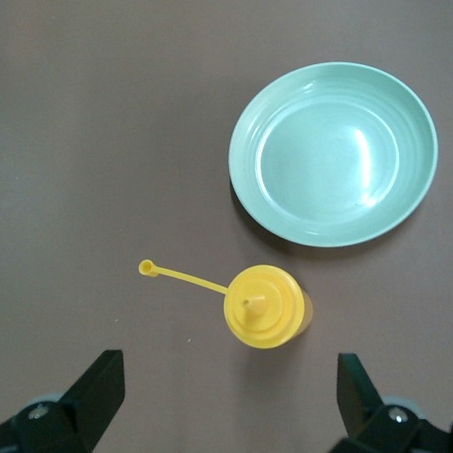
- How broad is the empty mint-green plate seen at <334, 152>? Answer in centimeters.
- about 20.0 cm
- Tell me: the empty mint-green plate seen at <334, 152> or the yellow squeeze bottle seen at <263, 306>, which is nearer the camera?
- the yellow squeeze bottle
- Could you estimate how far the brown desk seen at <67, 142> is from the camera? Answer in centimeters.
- about 45.4 cm
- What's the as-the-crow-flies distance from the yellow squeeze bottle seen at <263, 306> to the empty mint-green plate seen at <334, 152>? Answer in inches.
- about 8.9 in
